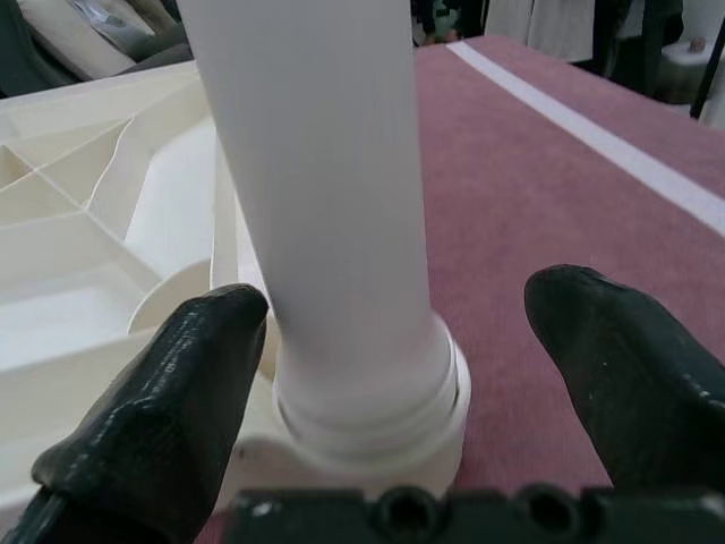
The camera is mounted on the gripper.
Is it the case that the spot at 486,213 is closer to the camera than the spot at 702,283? Nope.
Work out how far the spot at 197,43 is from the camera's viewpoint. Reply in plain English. The depth of the spot at 197,43 is 0.079 m.
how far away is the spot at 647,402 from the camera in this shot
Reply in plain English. The spot at 647,402 appears at a camera distance of 0.066 m.
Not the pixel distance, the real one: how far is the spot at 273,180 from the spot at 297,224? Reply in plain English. A straight line from the spot at 273,180 to the spot at 297,224 would be 0.009 m long.
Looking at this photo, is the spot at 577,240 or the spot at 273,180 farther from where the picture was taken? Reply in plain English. For the spot at 577,240 versus the spot at 273,180, the deeper object is the spot at 577,240.
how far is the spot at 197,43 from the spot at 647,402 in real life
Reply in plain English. Going straight from the spot at 647,402 to the spot at 197,43 covers 0.091 m.
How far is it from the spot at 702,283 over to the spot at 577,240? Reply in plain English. Between the spot at 702,283 and the spot at 577,240, the distance is 0.060 m.
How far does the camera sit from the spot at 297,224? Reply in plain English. From the viewpoint of this photo, the spot at 297,224 is 0.086 m away.
